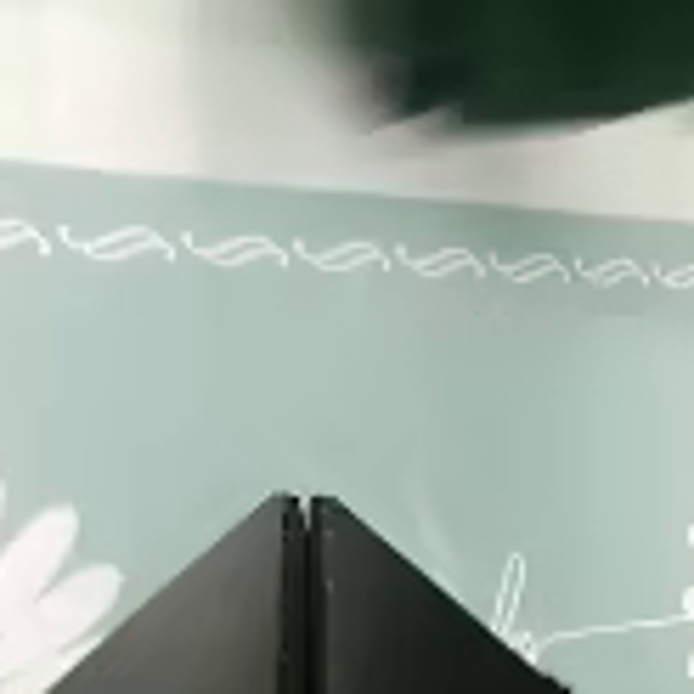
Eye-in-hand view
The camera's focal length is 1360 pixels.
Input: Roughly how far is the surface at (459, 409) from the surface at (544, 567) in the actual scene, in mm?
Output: Straight line: 58 mm.
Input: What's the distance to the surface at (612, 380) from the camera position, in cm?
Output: Roughly 44.8 cm.
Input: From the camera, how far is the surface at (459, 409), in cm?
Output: It's about 41.1 cm away.
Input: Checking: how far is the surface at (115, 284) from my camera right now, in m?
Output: Looks like 0.353 m.
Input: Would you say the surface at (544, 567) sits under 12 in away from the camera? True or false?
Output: false
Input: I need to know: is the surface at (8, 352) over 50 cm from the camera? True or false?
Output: false
